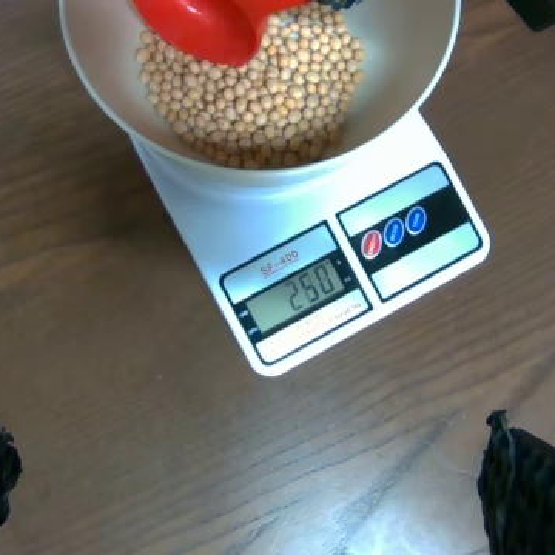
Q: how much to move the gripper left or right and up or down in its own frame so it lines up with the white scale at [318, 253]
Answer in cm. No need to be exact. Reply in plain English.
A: Go 4 cm right and 4 cm down.
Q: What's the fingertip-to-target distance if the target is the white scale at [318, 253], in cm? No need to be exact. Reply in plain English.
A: It measures 19 cm.
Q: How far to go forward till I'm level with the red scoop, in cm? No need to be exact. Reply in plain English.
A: It's 19 cm.
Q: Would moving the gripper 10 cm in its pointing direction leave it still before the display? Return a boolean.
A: True
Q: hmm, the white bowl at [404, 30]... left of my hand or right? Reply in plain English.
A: Right, that's it.
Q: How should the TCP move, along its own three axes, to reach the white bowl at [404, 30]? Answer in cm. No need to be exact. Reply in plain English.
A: It's 7 cm right, 7 cm up and 19 cm forward in the gripper's frame.
